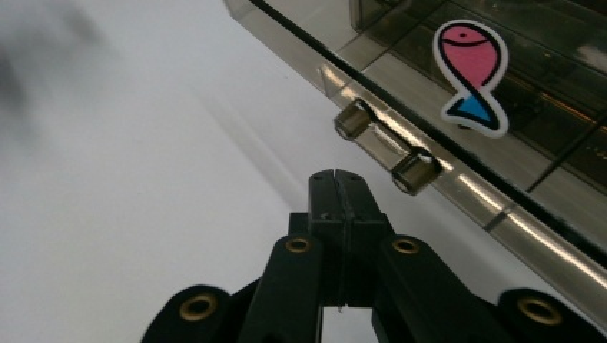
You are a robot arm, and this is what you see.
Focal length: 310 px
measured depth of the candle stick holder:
Not visible.
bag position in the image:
Not visible.
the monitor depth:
Can't see any monitor.
range to the pink-and-blue fish sticker:
10.1 cm.
